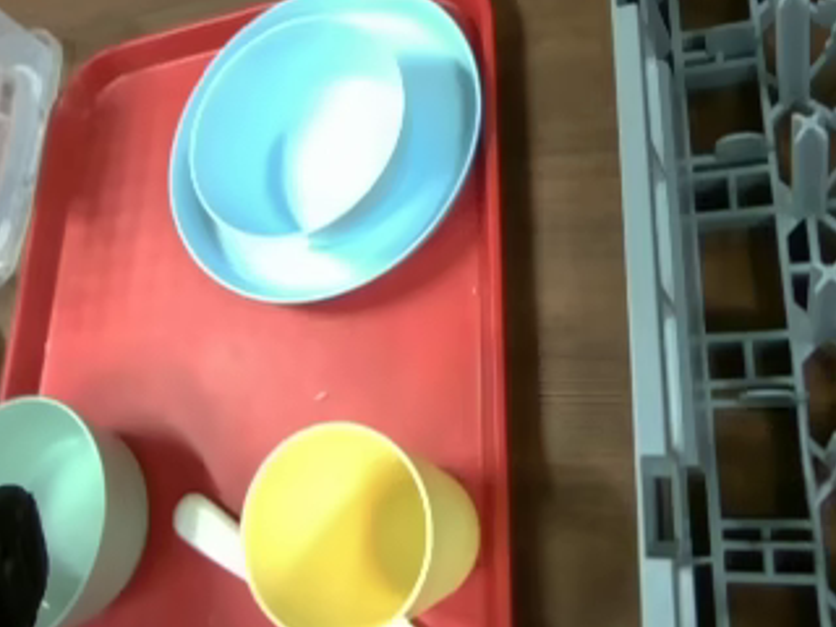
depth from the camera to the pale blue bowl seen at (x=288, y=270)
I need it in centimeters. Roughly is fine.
Approximately 44 centimeters
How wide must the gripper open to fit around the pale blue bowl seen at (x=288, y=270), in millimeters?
Approximately 185 millimeters
